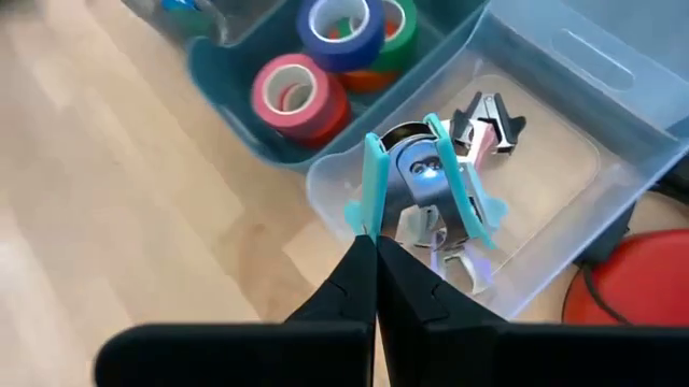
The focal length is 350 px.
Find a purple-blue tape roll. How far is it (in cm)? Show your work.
Location: (346, 54)
Edges: (300, 36), (383, 36)
Span in pixels = 383 − 300 = 83 px
Actual span ≈ 5.9 cm
Depth = focal length × actual span / span in pixels = 350 × 5.9 / 83 = 24.9 cm
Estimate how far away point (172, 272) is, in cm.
30.6
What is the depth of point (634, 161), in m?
0.25
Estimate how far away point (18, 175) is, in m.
0.36
